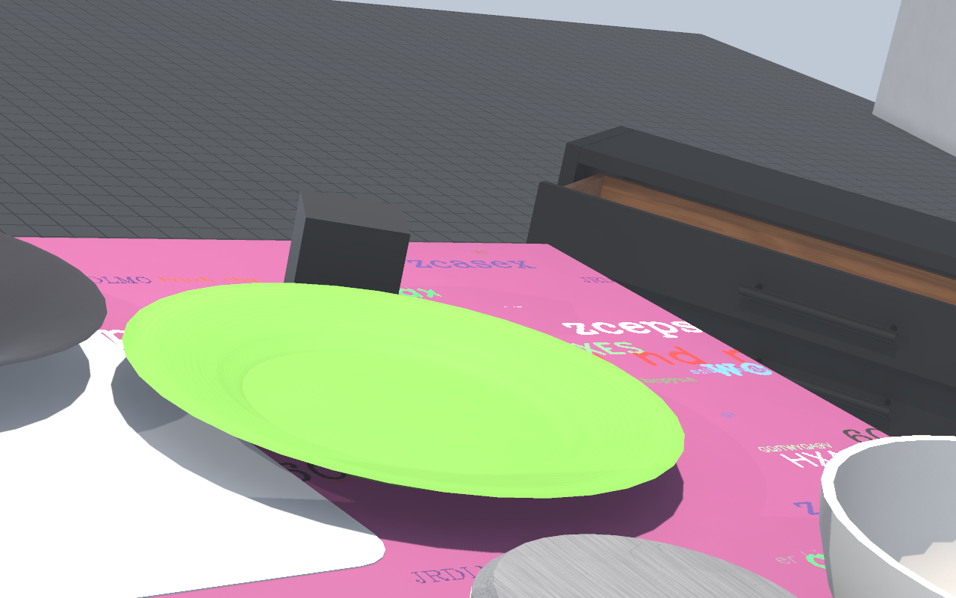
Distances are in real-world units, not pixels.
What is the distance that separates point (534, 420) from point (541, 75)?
480.5cm

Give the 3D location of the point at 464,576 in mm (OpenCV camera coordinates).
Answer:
(-3, 71, 539)

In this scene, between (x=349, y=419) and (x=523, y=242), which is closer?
(x=349, y=419)

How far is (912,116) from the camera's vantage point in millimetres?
5700

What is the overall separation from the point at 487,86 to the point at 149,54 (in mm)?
877

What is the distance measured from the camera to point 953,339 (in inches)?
78.67

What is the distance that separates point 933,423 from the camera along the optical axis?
2100 millimetres

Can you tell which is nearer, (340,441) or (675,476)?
(340,441)

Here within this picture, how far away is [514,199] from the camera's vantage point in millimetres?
4082

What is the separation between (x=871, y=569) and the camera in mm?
467

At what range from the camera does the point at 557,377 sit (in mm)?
674

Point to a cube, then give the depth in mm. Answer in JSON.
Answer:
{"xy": [347, 243], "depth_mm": 706}

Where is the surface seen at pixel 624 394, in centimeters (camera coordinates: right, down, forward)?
(4.6, 3.0, 66.4)

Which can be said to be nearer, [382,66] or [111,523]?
[111,523]

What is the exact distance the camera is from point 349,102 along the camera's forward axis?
15.180 feet

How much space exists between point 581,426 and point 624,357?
0.349 feet

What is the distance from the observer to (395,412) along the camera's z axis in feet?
2.070

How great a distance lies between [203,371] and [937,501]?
0.697 ft
